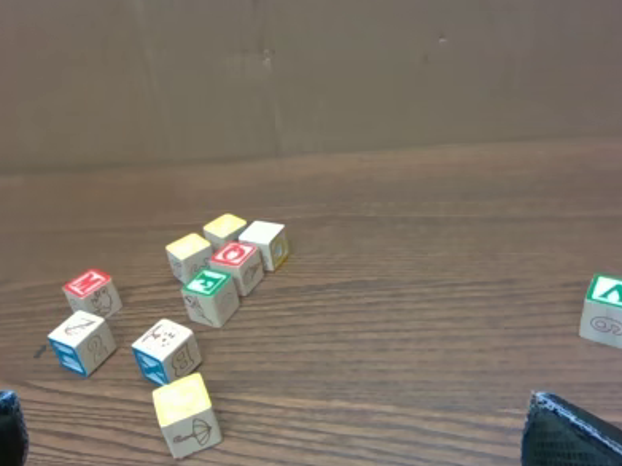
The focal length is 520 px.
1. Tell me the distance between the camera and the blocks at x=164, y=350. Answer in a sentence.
Its depth is about 0.324 m.
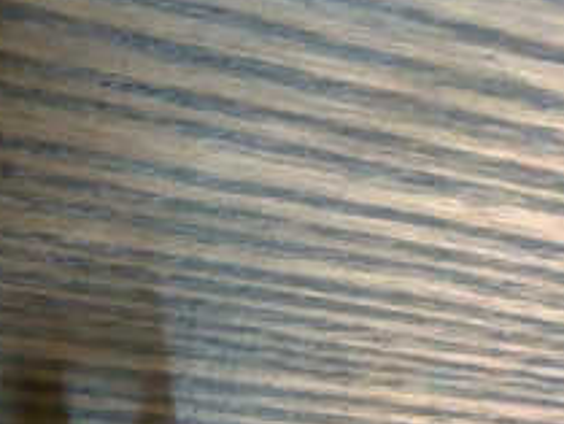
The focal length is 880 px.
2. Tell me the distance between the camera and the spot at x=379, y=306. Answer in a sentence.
Its depth is about 0.097 m.
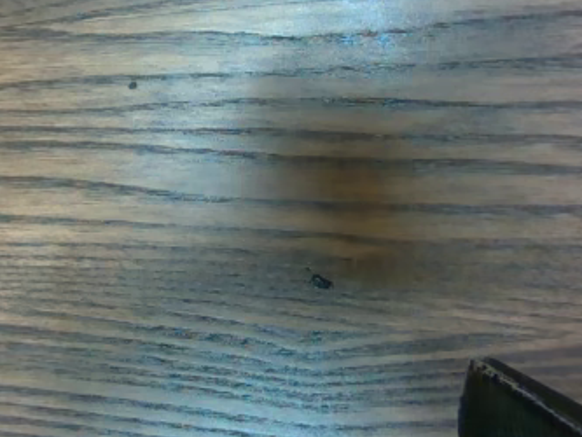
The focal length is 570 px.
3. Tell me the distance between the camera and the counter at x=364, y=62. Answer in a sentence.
Its depth is about 0.123 m.
